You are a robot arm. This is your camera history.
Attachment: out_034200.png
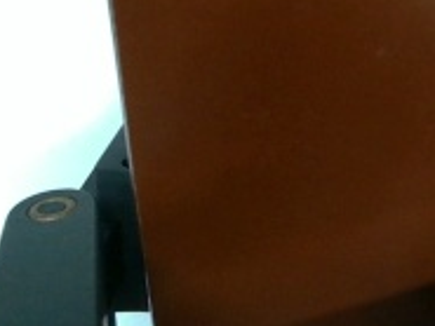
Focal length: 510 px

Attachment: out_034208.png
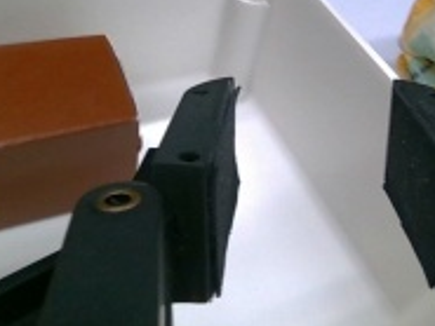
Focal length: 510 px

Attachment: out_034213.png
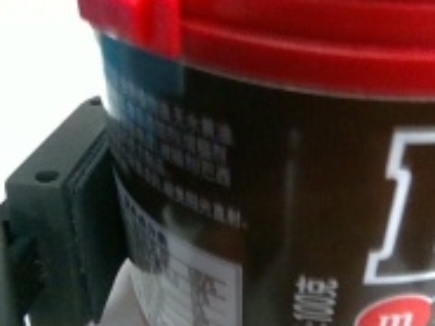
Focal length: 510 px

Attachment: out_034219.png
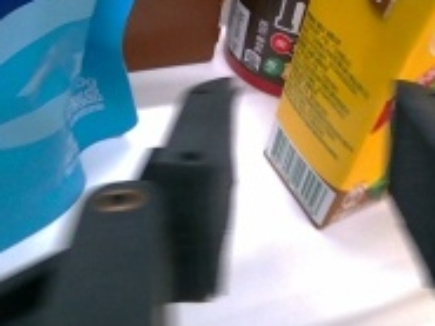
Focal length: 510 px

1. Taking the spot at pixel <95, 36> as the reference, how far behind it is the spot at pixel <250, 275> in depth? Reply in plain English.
23 mm more distance.
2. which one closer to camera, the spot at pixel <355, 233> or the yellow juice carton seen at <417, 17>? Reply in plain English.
Should be the yellow juice carton seen at <417, 17>.
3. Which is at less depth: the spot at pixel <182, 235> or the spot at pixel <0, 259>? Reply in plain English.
The closer one is the spot at pixel <182, 235>.
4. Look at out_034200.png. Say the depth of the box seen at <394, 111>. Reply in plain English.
55 mm.
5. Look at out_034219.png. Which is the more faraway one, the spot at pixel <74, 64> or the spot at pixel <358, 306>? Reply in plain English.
the spot at pixel <358, 306>
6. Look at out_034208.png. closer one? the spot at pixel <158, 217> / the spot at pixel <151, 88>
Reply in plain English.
The nearer one is the spot at pixel <158, 217>.
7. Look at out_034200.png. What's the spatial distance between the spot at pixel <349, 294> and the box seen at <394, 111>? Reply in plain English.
I get 29 mm.
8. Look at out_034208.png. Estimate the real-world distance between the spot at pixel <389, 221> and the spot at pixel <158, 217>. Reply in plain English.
My estimate is 149 mm.
